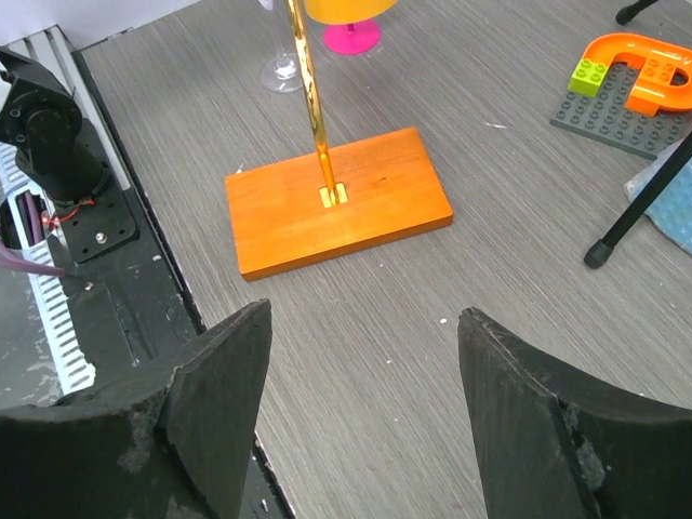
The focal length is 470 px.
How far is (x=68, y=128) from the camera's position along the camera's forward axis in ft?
1.466

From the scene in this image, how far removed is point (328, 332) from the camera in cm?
43.1

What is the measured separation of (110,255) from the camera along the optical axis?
19.46 inches

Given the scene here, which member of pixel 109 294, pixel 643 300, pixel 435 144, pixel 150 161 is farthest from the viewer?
pixel 150 161

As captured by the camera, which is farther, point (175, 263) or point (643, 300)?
point (175, 263)

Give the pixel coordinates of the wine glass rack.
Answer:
(385, 205)

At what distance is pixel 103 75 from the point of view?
63.1 cm

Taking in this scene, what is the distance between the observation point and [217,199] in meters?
0.515

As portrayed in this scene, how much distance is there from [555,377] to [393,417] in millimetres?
324

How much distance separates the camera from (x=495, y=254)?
446mm

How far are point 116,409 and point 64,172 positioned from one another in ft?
1.599

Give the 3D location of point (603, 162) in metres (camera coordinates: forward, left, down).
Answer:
(0.480, -0.274, -0.103)

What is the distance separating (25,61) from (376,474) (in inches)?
18.77

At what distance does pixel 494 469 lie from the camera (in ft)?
0.339

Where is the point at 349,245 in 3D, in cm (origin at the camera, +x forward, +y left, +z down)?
(45.1, -0.4, -1.3)

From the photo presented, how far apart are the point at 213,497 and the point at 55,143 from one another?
454mm

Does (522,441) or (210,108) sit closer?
(522,441)

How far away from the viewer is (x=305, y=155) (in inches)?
19.77
